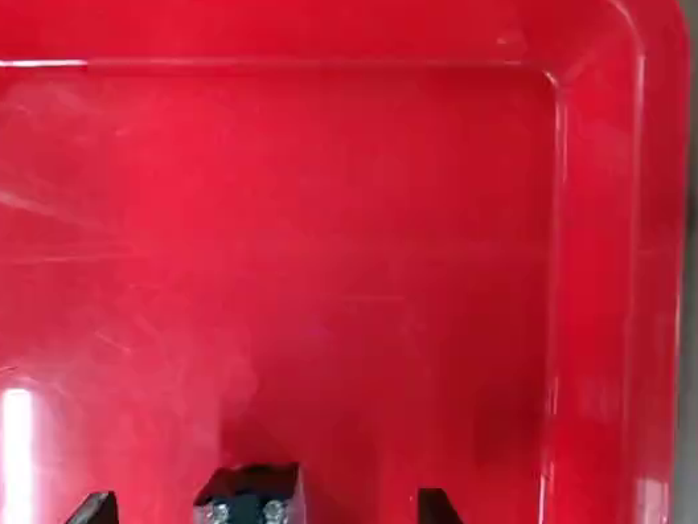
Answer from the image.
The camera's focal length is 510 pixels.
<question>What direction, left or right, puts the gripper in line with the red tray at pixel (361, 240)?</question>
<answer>Right.</answer>
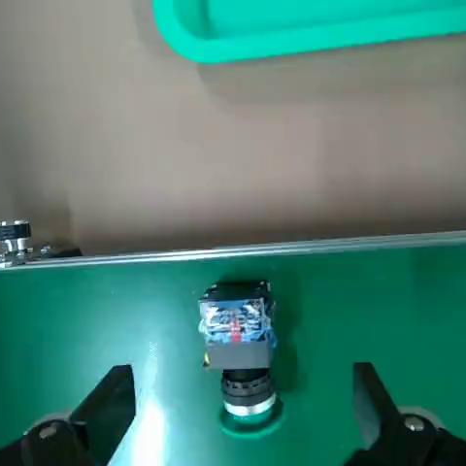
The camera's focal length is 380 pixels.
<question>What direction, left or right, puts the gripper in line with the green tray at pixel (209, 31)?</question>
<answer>Left.</answer>
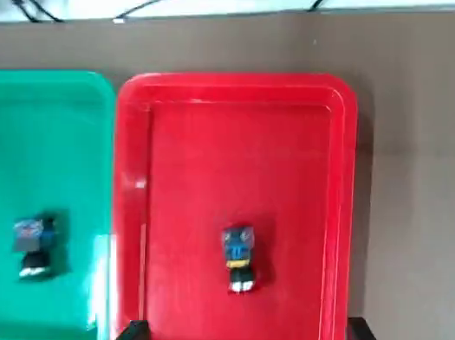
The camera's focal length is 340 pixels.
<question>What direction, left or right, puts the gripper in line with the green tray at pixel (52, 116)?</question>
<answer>Left.</answer>
